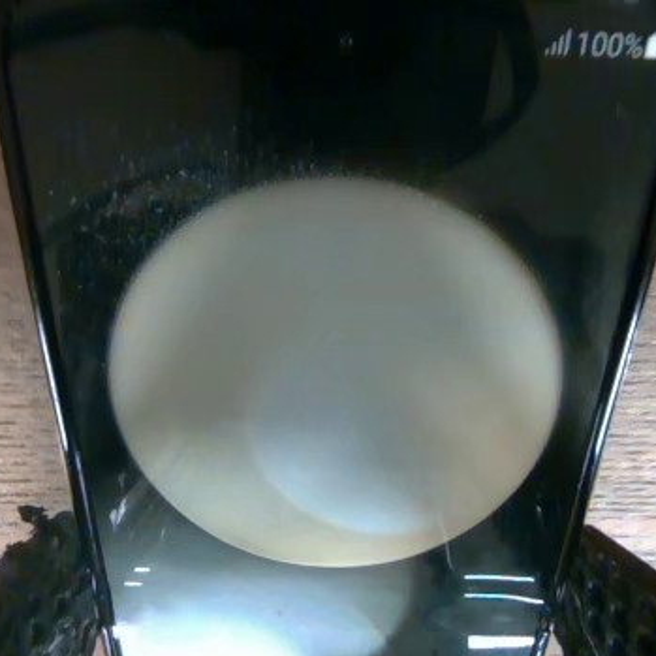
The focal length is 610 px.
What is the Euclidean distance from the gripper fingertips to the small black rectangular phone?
6.9 cm
